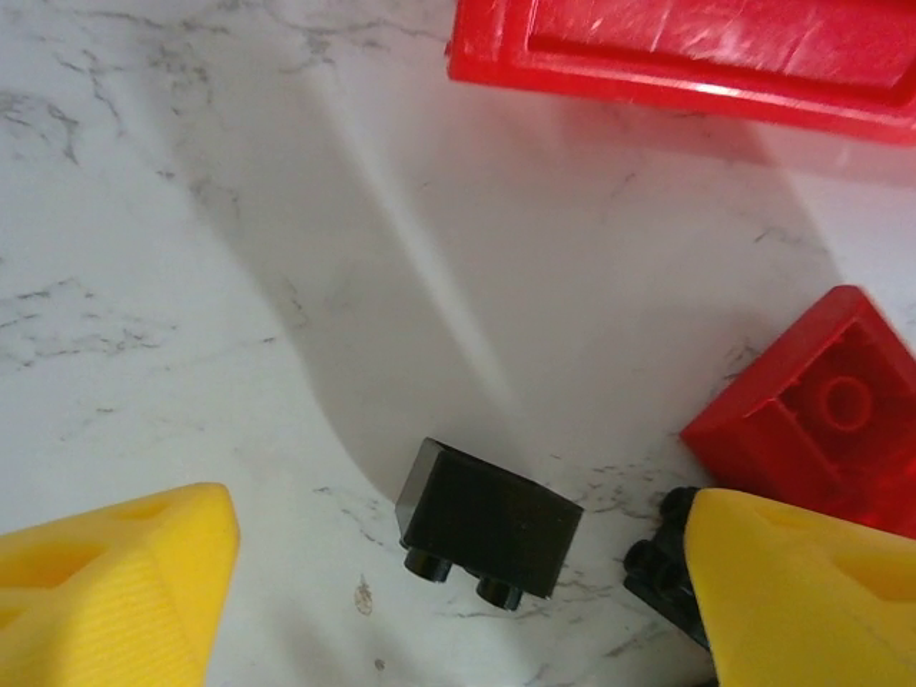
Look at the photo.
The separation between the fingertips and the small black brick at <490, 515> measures 1.5 cm.
